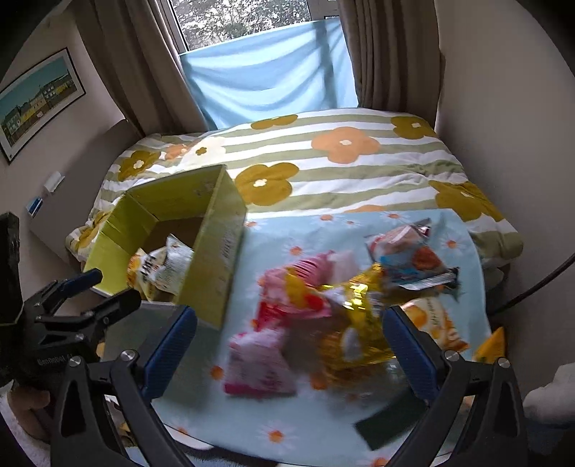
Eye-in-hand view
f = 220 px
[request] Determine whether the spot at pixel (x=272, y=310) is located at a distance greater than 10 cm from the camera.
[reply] yes
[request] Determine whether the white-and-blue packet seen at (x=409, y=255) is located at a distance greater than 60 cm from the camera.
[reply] no
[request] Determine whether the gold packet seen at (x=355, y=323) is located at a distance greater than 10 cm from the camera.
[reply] yes
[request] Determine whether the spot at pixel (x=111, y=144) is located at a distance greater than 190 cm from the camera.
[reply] no
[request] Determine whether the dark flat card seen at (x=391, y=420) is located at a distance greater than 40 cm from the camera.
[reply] no
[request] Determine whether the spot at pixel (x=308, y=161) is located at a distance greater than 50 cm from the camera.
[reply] yes
